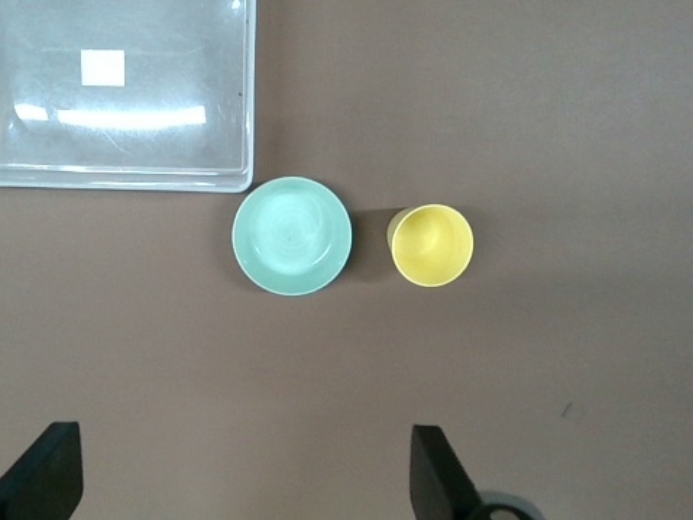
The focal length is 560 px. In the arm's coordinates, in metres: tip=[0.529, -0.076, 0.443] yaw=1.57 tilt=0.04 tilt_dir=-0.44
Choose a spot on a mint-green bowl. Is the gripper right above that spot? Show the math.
Mint-green bowl: pixel (291, 232)
Where the gripper would land: (279, 251)
Error right in the image ≈ 0.014 m
Error up in the image ≈ 0.021 m
Image right, in the arm's axes = (cos(yaw), sin(yaw)) = (cos(1.57), sin(1.57)) = (0.001, 1.000)
Image up, in the arm's axes = (-sin(yaw), cos(yaw)) = (-1.000, 0.001)
Move = error right × image right + error up × image up = 0.014 × (0.001, 1.000) + 0.021 × (-1.000, 0.001) = (-0.021, 0.014) m
Goal = tip + move = (0.529, -0.076) + (-0.021, 0.014) = (0.508, -0.062) m
Length of the move = √((-0.021)² + 0.014²) = 0.025 m
Lined up (within 0.02 m)? 0.025 ≥ 0.02, so no
